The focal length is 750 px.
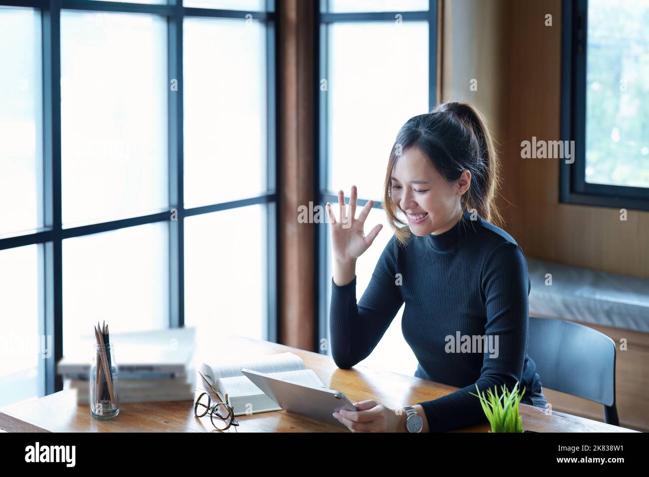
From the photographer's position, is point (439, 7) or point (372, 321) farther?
point (439, 7)

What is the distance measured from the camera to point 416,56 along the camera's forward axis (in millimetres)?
3340

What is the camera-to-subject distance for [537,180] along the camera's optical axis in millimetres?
3686

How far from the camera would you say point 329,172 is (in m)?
3.72

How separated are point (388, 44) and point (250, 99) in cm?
68

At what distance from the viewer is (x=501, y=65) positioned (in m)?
3.59

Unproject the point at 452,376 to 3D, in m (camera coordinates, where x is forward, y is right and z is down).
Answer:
(2.02, 0.34, 0.37)

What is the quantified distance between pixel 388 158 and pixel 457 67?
1305 millimetres

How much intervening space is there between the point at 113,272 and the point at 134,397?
117 cm

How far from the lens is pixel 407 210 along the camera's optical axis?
2.01m

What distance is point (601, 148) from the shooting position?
11.6 ft

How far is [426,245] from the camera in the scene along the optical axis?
2104 mm

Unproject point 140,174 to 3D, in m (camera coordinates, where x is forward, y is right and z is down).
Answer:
(2.93, -0.72, -0.25)

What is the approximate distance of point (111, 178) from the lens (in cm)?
280

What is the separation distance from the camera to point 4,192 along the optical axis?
8.06 ft

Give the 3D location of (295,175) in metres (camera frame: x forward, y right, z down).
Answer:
(3.63, -0.14, -0.31)

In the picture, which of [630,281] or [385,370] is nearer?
[385,370]

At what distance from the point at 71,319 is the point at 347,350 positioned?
118 centimetres

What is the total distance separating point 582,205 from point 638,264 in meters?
0.37

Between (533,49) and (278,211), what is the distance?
1.46 meters
